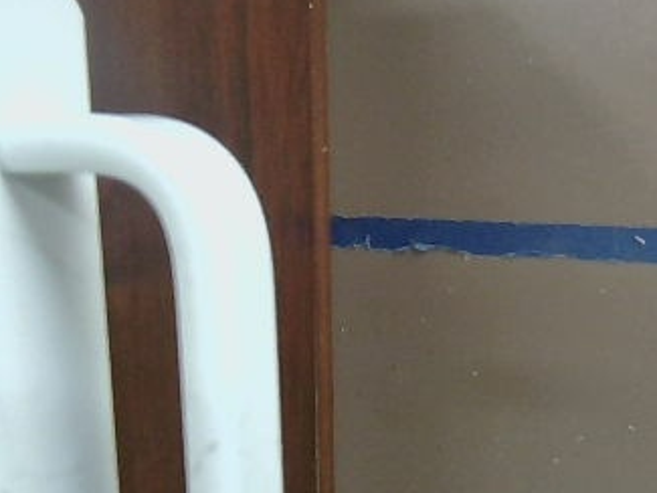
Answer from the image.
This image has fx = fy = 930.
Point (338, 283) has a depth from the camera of 28 cm.
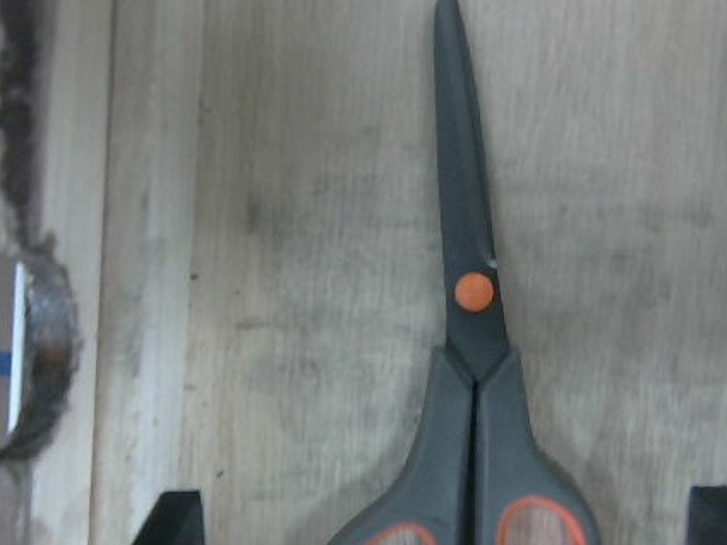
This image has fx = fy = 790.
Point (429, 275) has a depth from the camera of 21 cm.
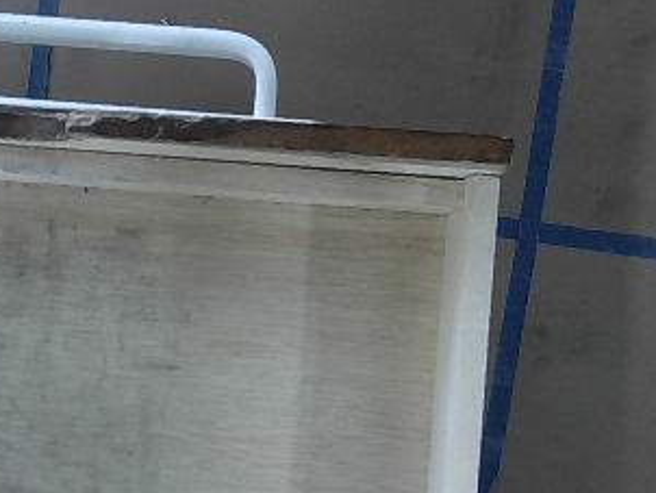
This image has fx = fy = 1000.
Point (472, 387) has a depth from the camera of 33 cm.
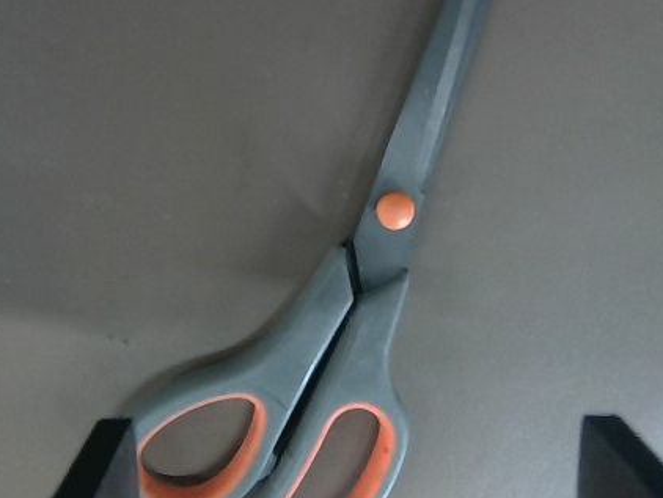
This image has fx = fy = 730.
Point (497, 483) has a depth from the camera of 23 cm.
